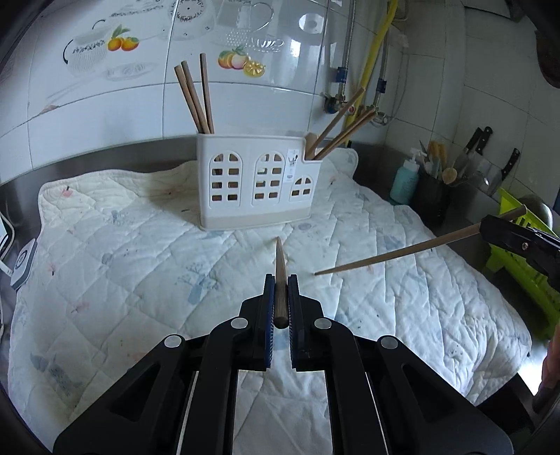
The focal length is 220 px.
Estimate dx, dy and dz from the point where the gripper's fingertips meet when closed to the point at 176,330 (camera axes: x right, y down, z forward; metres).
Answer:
(-0.100, 0.064, 0.038)

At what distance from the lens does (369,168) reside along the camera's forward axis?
2.054 feet

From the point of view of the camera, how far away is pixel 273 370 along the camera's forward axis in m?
0.155

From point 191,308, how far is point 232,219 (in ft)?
0.501

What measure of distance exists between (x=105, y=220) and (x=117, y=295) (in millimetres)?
180

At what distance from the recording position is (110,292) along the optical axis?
18.0cm

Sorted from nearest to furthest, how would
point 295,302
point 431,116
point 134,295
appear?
1. point 295,302
2. point 134,295
3. point 431,116

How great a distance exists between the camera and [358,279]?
262 mm

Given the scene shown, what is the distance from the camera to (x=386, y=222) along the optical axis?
40.2cm

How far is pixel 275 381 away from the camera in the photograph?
147 millimetres

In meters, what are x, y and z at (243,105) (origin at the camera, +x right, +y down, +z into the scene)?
(-0.078, -0.245, 0.385)

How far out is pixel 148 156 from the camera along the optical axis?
326 mm

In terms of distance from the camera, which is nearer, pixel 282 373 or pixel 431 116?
pixel 282 373

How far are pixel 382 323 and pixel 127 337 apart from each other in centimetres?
26.7

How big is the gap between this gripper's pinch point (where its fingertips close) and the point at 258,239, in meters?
0.180

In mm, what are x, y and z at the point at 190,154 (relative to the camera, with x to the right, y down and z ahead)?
(-174, -136, 369)

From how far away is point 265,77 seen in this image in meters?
0.367

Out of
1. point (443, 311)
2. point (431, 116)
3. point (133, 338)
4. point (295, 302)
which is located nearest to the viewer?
point (295, 302)

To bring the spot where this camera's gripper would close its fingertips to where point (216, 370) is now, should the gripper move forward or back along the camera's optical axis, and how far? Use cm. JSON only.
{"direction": "back", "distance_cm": 7.7}

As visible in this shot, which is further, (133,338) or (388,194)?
(388,194)

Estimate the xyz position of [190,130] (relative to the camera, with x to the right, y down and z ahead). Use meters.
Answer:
(-0.178, -0.186, 0.363)

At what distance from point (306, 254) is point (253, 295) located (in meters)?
0.102

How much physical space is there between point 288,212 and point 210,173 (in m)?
0.143

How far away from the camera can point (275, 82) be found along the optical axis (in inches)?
15.04

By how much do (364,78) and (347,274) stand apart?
480mm

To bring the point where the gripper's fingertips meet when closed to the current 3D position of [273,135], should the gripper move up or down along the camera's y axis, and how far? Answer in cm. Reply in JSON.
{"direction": "up", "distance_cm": 15.3}
